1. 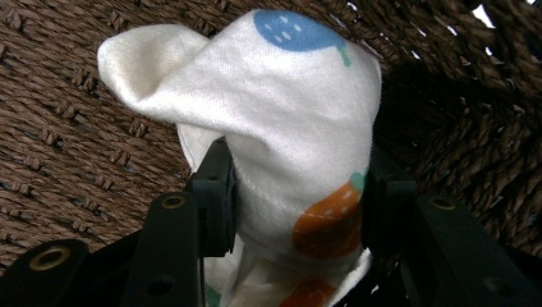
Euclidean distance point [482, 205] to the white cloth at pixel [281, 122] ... 3.0 inches
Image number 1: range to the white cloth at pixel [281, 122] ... 3.0 inches
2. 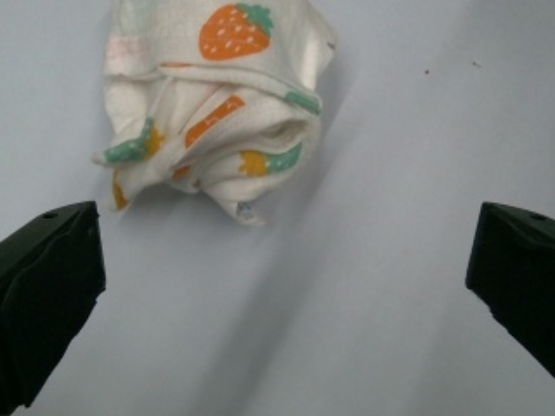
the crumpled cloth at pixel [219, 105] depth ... 5.1 inches
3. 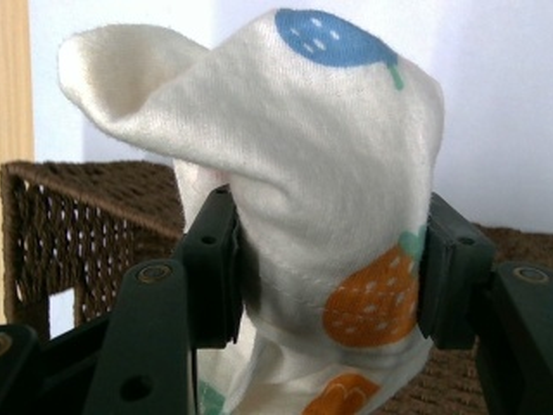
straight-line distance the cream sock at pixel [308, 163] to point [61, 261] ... 9.8 inches
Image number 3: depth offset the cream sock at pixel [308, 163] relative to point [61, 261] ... -7.4 inches
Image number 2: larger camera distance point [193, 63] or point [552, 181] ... point [552, 181]
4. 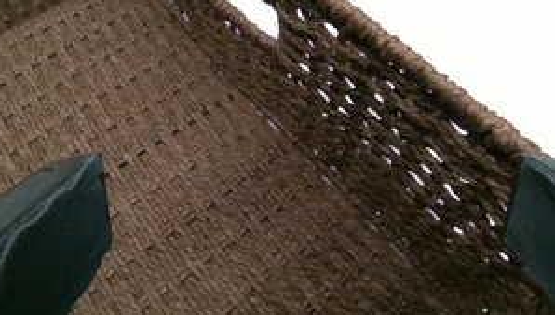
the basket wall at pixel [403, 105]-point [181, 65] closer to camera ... the basket wall at pixel [403, 105]
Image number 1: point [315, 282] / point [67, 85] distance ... 4.4 inches
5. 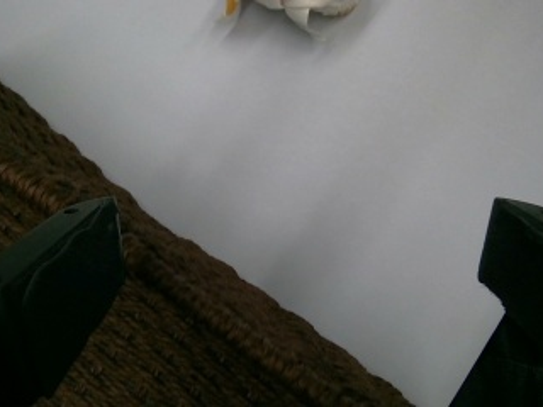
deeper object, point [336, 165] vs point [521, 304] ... point [336, 165]
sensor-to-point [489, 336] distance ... 7.8 inches
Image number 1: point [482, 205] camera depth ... 3.7 inches
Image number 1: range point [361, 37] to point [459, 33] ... 1.7 inches
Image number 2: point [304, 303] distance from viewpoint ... 6.8 inches
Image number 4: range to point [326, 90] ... 6.9 inches
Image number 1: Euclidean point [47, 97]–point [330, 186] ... 4.2 inches
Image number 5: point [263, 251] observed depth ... 8.5 inches
